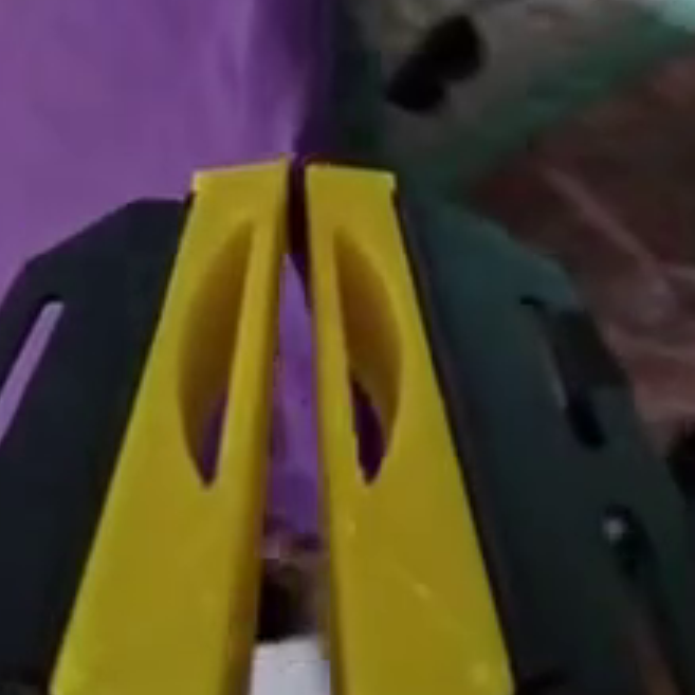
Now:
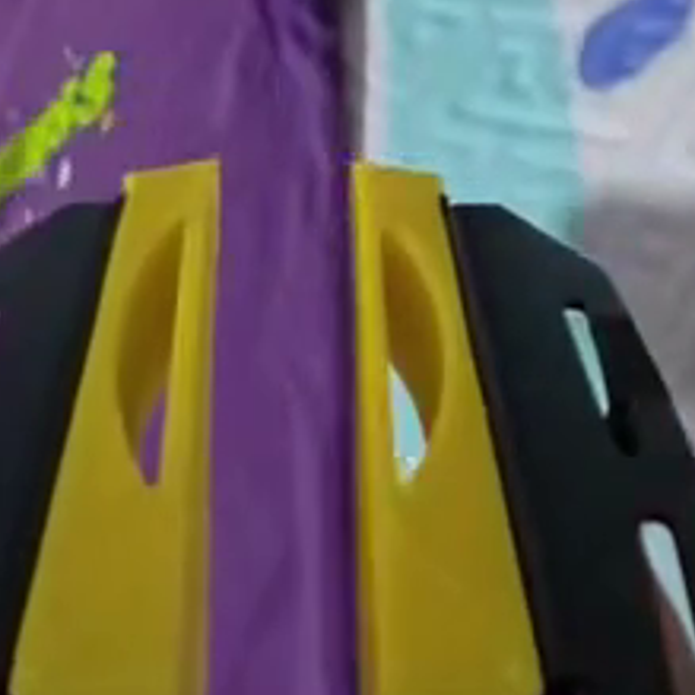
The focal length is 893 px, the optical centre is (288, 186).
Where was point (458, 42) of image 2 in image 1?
out of view
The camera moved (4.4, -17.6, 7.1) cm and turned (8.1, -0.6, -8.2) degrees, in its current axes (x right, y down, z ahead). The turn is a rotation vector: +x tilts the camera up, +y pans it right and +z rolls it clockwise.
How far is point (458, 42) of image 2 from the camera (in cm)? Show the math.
Same point in image 1: out of view, so can't triangulate
Depth ≈ 27.4 cm
